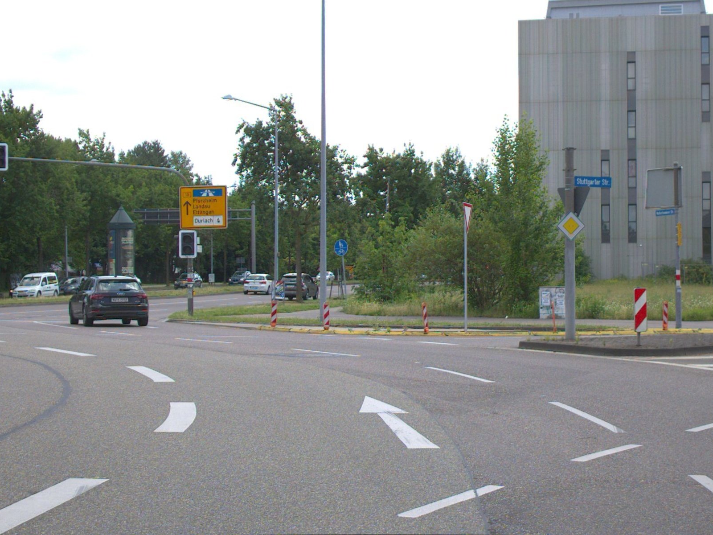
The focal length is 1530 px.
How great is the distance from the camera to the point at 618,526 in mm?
8487

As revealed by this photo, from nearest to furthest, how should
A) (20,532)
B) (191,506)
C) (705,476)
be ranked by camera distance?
(20,532) → (191,506) → (705,476)

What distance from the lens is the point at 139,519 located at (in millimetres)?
8392

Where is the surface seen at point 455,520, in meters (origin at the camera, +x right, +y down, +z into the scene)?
(0.55, 1.40, 8.52)

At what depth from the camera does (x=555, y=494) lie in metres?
9.53

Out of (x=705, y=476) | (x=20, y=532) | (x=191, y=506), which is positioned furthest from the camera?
(x=705, y=476)

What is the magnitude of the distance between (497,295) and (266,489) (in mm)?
42775

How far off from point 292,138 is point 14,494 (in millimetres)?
68794

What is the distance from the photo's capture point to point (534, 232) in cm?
4897

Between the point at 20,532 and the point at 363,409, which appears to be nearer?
the point at 20,532

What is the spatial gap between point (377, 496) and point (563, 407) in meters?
6.53

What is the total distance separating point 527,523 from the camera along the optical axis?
337 inches

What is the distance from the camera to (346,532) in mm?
8100

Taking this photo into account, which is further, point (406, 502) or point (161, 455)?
point (161, 455)

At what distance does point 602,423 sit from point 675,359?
10320mm

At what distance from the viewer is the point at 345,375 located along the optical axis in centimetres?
1948

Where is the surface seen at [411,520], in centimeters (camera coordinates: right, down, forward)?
(30, 140, 852)

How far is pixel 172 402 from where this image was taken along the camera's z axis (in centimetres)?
1535

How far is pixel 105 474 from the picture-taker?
10094 millimetres

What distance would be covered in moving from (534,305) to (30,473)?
131 feet

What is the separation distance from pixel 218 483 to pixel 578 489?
2.34m

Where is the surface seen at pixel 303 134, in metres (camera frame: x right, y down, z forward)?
(-2.72, -6.77, 78.19)

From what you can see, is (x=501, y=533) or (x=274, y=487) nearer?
(x=501, y=533)
